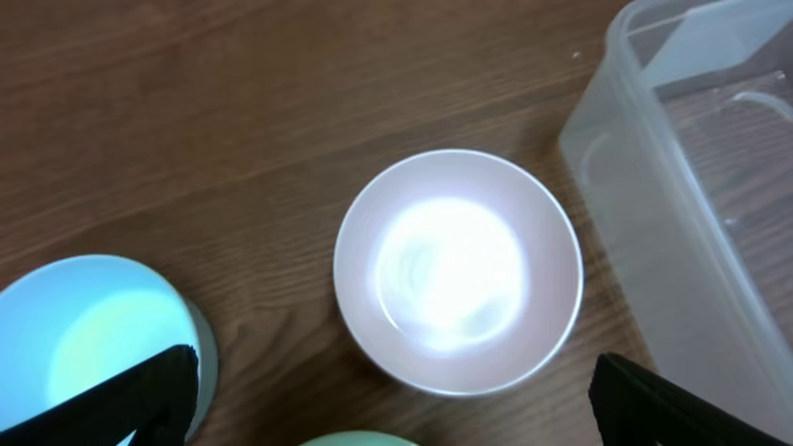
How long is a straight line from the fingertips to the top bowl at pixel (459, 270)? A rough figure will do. 141mm
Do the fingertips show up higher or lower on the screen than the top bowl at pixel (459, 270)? lower
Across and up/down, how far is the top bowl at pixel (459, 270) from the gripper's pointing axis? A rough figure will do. right by 36mm, then down by 53mm
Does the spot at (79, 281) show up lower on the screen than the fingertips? no
